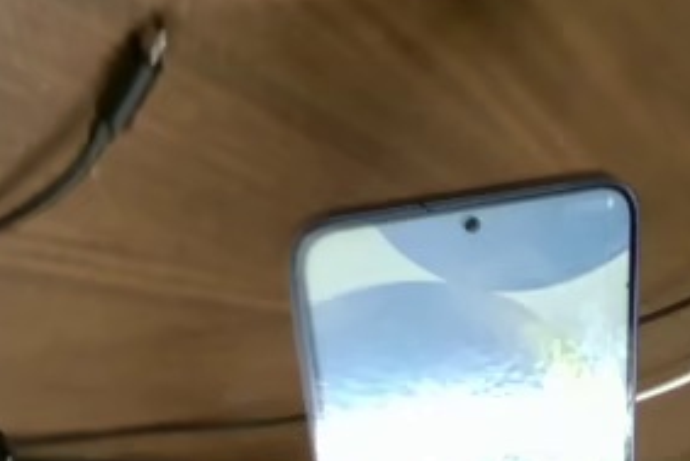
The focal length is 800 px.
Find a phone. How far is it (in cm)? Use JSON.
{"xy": [464, 291], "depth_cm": 16.6}
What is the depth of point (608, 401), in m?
0.184
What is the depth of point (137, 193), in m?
0.240
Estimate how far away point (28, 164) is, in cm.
21.6
